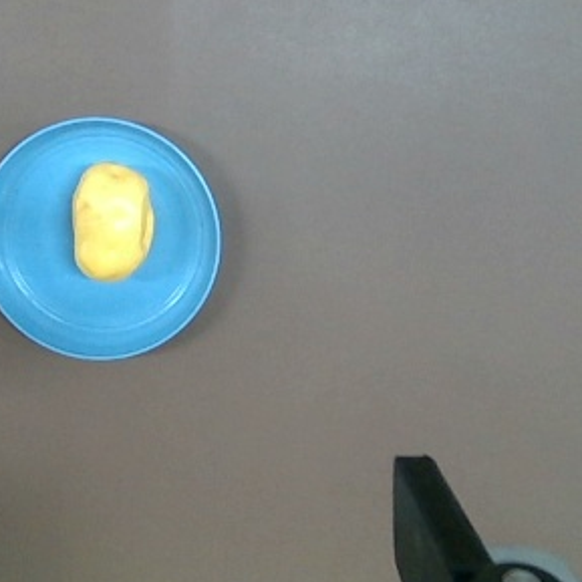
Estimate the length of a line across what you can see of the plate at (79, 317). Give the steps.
Physical size ≈ 19.8 cm
Opposite edges: (98, 117), (98, 359)
Apparent size = 359 - 117 = 242 px
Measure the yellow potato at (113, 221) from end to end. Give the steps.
Physical size ≈ 9.1 cm
Opposite edges: (113, 164), (113, 280)
Apparent size = 280 - 164 = 116 px
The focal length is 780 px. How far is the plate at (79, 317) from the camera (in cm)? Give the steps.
Distance from the camera = focal length × physical size / apparent size = 780 × 19.8 / 242 = 63.8 cm
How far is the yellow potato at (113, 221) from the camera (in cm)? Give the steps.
Distance from the camera = focal length × physical size / apparent size = 780 × 9.1 / 116 = 61.2 cm
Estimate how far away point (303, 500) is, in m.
0.672
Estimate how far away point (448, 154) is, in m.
0.633
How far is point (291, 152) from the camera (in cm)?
63.6
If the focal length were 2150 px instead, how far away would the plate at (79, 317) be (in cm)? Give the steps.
Distance from the camera = focal length × physical size / apparent size = 2150 × 19.8 / 242 = 175.9 cm
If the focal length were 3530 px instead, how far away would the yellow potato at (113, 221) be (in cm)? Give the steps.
Distance from the camera = focal length × physical size / apparent size = 3530 × 9.1 / 116 = 276.9 cm
